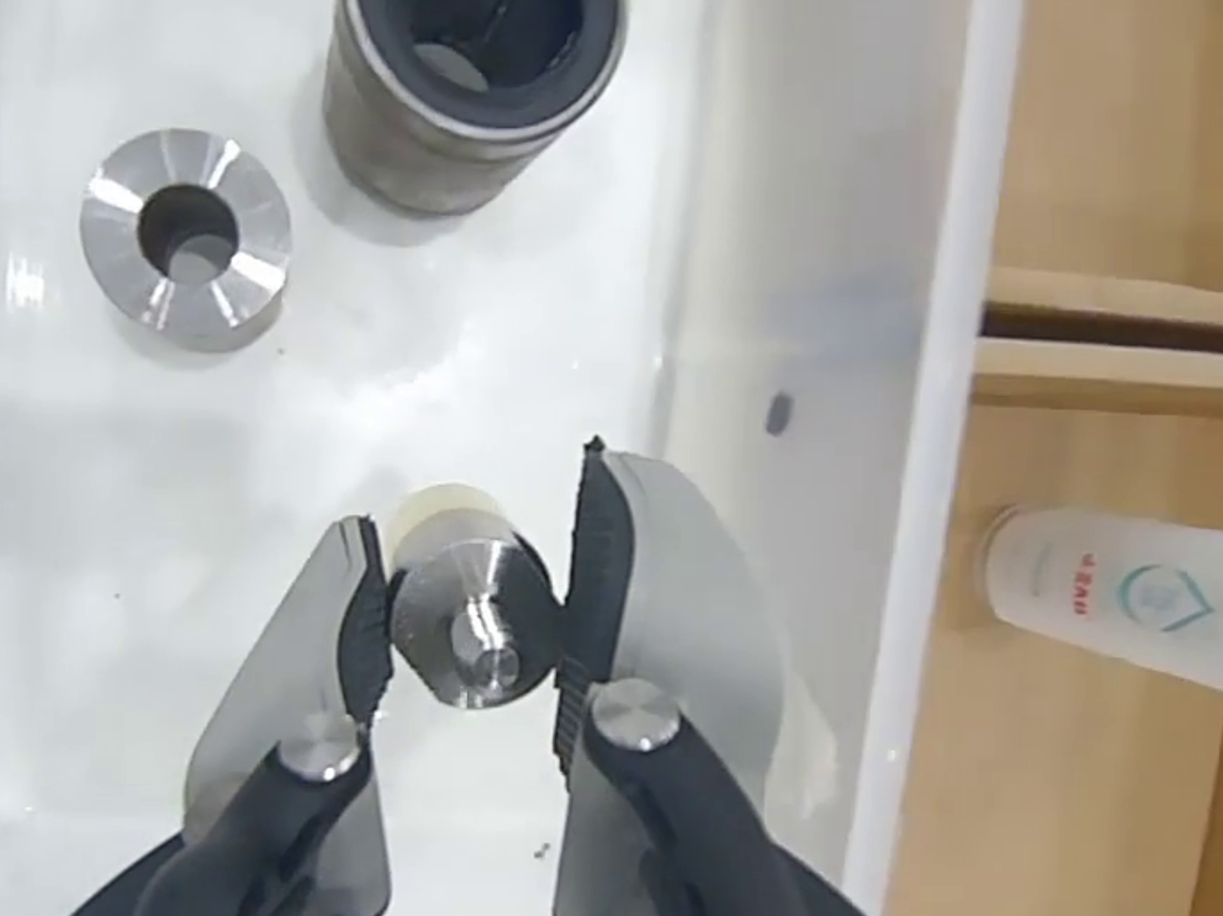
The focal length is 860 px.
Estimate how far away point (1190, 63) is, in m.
0.260
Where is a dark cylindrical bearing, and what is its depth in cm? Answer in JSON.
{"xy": [478, 6], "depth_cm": 17.5}
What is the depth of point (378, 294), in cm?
21.6
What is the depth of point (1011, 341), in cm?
18.2
